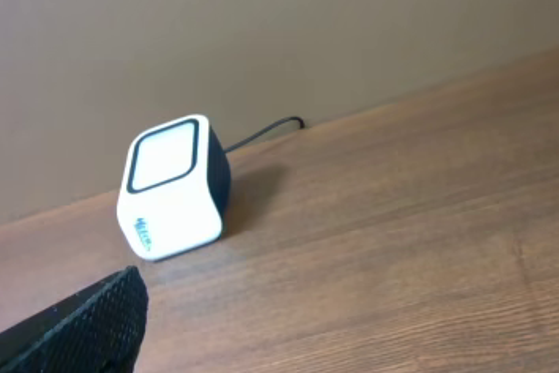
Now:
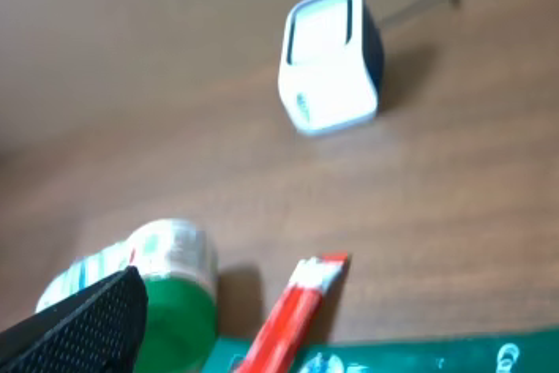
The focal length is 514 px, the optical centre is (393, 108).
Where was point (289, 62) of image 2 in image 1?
[130, 190]
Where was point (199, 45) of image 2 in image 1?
[27, 168]
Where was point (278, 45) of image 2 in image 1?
[120, 171]
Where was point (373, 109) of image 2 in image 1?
[217, 233]
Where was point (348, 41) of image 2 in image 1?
[192, 169]
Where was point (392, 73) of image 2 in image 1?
[239, 195]
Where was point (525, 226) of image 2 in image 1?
[355, 336]
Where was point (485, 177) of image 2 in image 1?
[322, 292]
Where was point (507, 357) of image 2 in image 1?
out of view
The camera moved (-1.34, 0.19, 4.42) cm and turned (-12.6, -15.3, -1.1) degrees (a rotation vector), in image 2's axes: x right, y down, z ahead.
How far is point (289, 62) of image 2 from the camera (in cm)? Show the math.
Same point in image 1: (130, 190)
Lens distortion: small
With the camera's turn undone = (130, 190) rotated by (12.6, 15.3, 1.1) degrees = (287, 70)
Shift in y = 70 − 62 = 8 px, too small to triangulate
Estimated depth ≈ 49.3 cm
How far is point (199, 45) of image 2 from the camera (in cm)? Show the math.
Same point in image 1: (27, 168)
Lens distortion: small
With the camera's turn undone = (27, 168) rotated by (12.6, 15.3, 1.1) degrees = (205, 49)
Shift in x = 205 − 199 = 6 px, too small to triangulate
Estimated depth ≈ 70.8 cm
